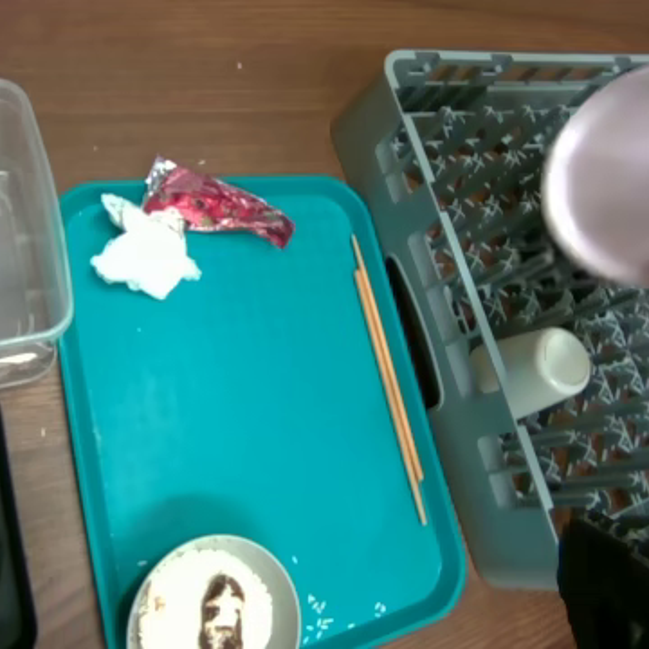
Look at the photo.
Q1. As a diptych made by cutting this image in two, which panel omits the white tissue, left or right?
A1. right

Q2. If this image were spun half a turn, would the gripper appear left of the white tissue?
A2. yes

